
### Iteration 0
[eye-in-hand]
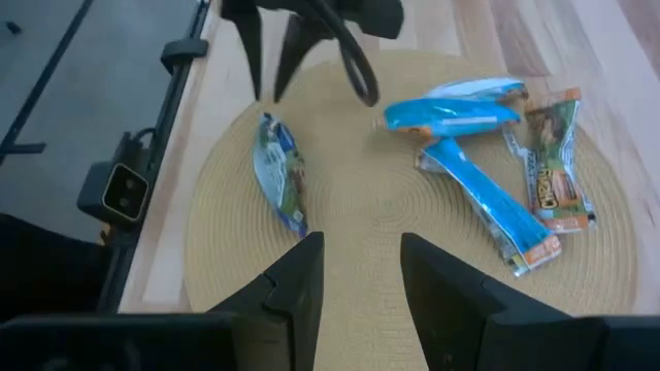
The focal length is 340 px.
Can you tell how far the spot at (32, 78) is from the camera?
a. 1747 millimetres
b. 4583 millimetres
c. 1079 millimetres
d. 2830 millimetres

a. 1747 millimetres

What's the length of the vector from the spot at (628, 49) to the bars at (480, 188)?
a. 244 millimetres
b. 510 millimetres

a. 244 millimetres


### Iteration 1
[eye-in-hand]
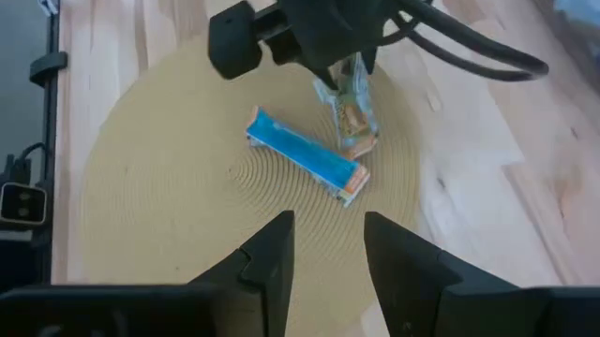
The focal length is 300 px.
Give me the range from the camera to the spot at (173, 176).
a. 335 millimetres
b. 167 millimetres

a. 335 millimetres

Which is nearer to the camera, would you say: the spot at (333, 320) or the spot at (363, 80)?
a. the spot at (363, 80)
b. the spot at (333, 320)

b. the spot at (333, 320)

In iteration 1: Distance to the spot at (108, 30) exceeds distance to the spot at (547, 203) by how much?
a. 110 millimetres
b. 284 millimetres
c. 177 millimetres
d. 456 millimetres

c. 177 millimetres

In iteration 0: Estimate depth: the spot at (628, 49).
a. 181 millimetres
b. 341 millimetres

b. 341 millimetres

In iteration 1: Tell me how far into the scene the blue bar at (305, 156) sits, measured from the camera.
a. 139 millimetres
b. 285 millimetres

b. 285 millimetres

